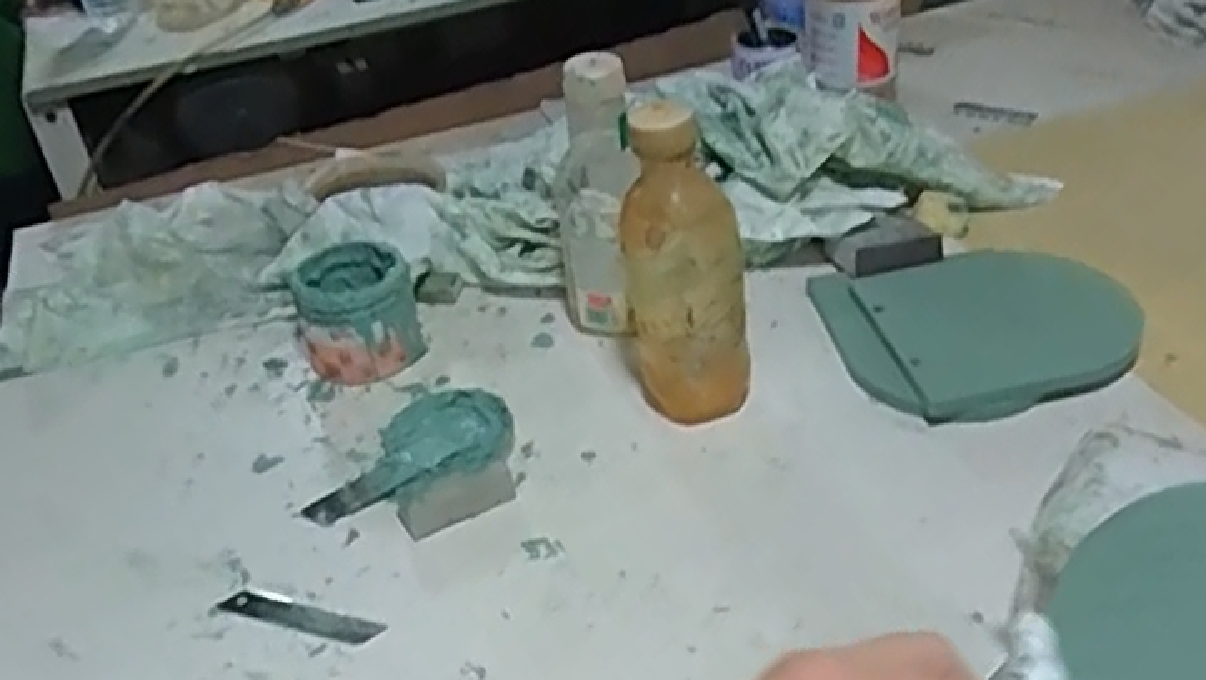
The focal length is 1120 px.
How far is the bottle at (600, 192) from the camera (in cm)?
78.4
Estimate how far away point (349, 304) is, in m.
0.78
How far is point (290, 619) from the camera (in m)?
0.63
